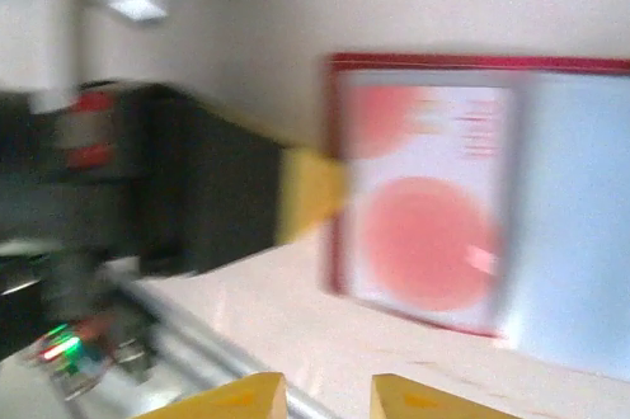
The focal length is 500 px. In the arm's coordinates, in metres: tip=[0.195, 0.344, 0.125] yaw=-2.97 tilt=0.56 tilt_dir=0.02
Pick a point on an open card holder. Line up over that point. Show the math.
Open card holder: at (527, 219)
Spot straight below the gripper: (479, 224)
Error right in the image ≈ 0.015 m
Error up in the image ≈ 0.006 m
Image right, in the arm's axes = (cos(yaw), sin(yaw)) = (cos(-2.97), sin(-2.97)) = (-0.985, -0.171)
Image up, in the arm's axes = (-sin(yaw), cos(yaw)) = (0.171, -0.985)
Move = error right * image right + error up * image up = 0.015 * (-0.985, -0.171) + 0.006 * (0.171, -0.985) = (-0.014, -0.008) m
Target = tip + move = (0.195, 0.344) + (-0.014, -0.008) = (0.181, 0.336) m
Length of the move = sqrt((-0.014)^2 + (-0.008)^2) = 0.016 m
Already lined up (within 0.02 m)? 0.016 < 0.02, so yes
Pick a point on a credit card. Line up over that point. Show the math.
Credit card: at (426, 212)
Spot straight below the gripper: (479, 224)
Error right in the image ≈ -0.020 m
Error up in the image ≈ -0.001 m
Image right, in the arm's axes = (cos(yaw), sin(yaw)) = (cos(-2.97), sin(-2.97)) = (-0.985, -0.171)
Image up, in the arm's axes = (-sin(yaw), cos(yaw)) = (0.171, -0.985)
Move = error right * image right + error up * image up = -0.020 * (-0.985, -0.171) + (-0.001) * (0.171, -0.985) = (0.020, 0.004) m
Target = tip + move = (0.195, 0.344) + (0.020, 0.004) = (0.215, 0.348) m
Length of the move = sqrt(0.020^2 + 0.004^2) = 0.02040 m
Already lined up (within 0.02 m)? 0.02040 >= 0.02, so no
